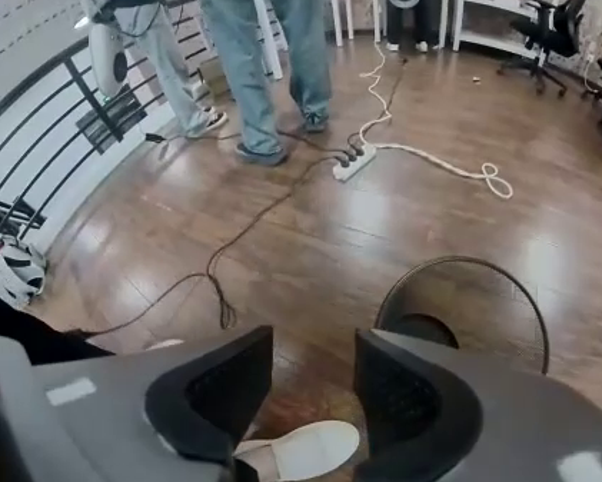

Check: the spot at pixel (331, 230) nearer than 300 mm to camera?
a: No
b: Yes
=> a
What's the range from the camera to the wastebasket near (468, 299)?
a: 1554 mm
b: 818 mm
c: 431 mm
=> c
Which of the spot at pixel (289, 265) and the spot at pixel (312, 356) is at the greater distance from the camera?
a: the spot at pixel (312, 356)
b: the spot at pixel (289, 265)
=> b
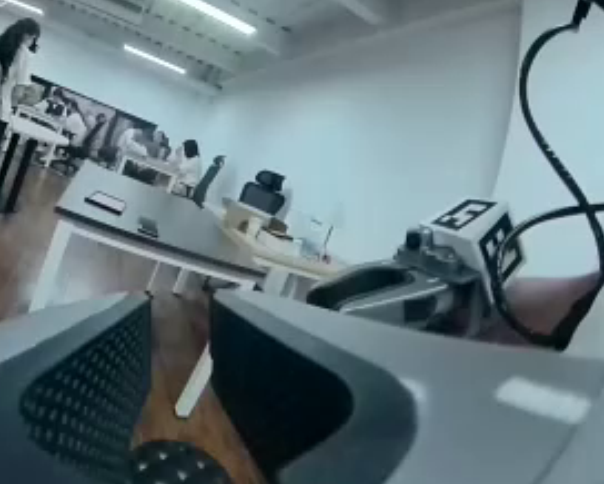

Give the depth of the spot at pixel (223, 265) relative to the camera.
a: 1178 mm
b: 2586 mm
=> a
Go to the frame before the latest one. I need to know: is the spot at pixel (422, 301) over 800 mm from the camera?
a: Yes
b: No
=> b
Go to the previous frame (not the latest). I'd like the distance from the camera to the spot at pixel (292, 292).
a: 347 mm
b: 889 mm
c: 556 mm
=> c
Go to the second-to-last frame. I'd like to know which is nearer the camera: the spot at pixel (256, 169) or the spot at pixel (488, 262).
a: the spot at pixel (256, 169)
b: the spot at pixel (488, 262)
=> b
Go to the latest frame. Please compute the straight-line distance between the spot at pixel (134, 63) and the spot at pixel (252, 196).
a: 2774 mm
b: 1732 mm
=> a
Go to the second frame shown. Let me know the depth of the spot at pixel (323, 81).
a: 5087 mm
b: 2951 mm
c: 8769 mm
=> b
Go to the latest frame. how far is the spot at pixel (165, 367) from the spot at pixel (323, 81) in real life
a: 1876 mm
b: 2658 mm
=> b
